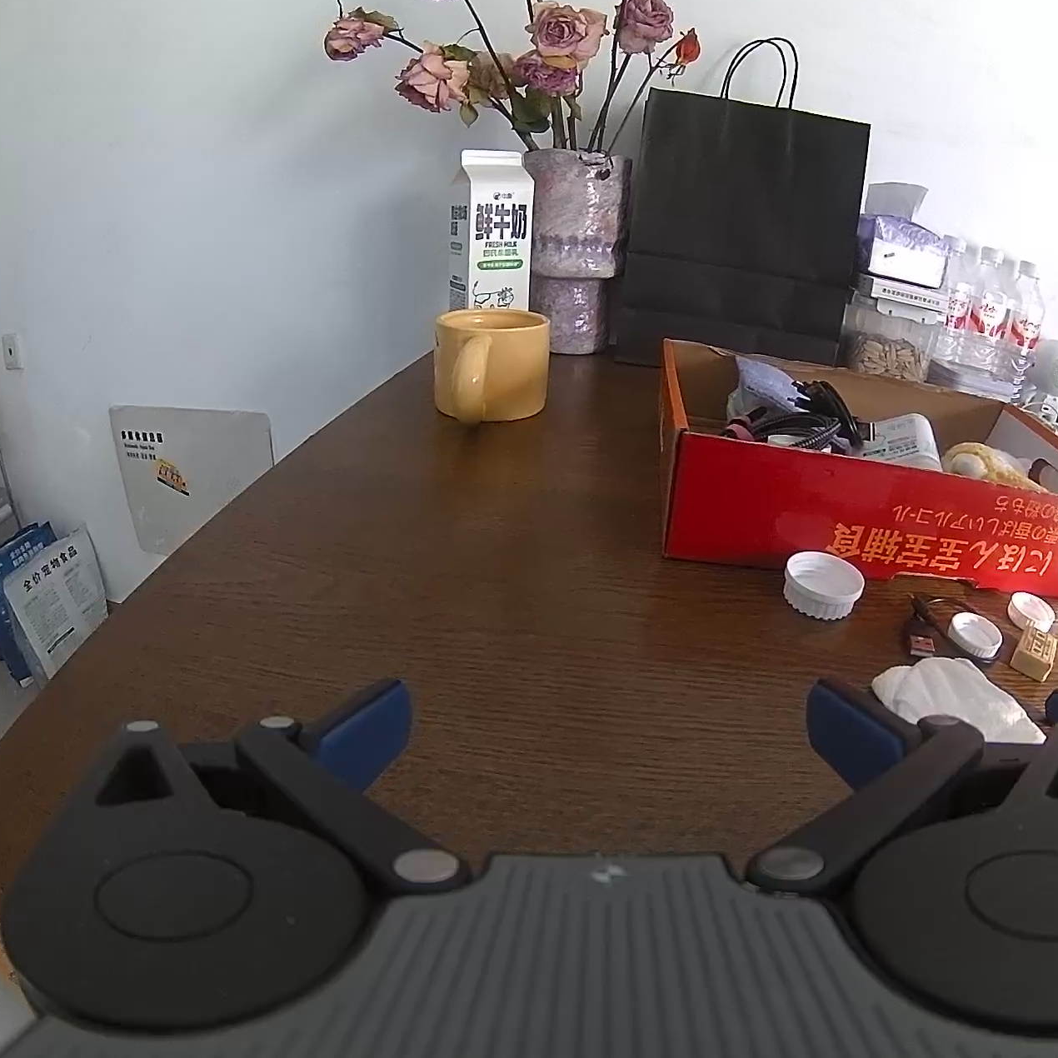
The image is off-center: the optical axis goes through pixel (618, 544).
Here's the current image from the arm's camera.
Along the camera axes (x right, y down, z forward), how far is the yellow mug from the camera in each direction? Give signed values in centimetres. (-9.0, -13.2, 45.4)
